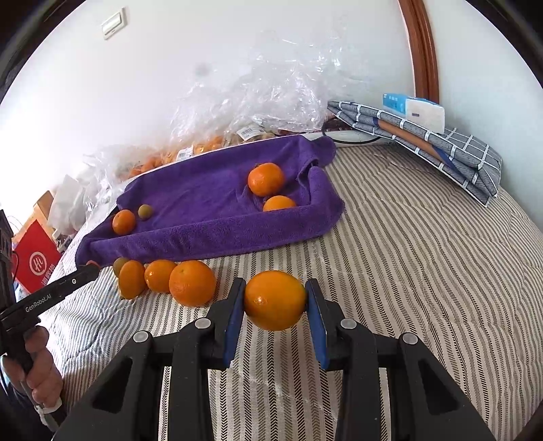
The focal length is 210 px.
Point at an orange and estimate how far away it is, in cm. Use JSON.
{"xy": [274, 300], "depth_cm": 10.1}
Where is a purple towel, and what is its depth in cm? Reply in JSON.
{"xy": [208, 213], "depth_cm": 25.1}
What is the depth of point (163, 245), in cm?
19.3
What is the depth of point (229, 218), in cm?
17.8
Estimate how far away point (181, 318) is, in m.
0.15
